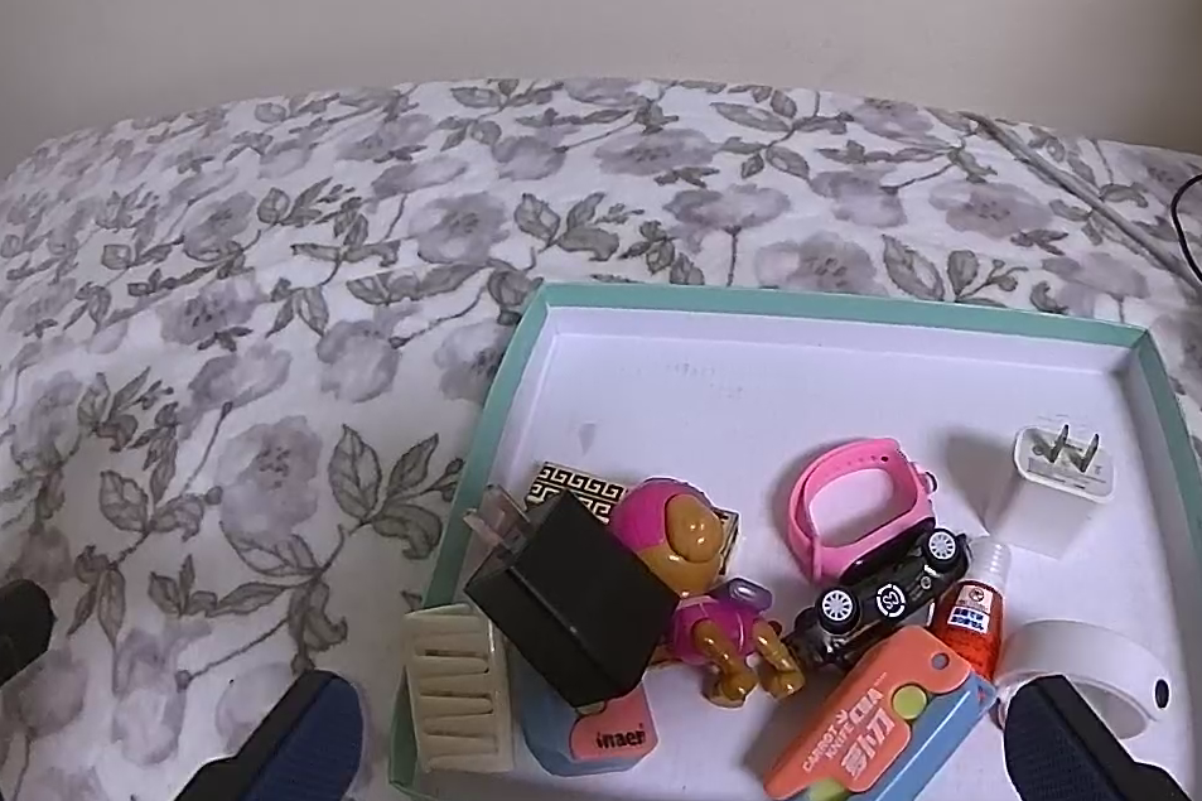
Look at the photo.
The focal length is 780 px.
(1) Poking the black toy car so it moves toward the image's vertical centre line: right or left side?
Solution: right
(2) Panning which way, right or left, would carry the black toy car out of view before it ever reaches the centre?
Solution: left
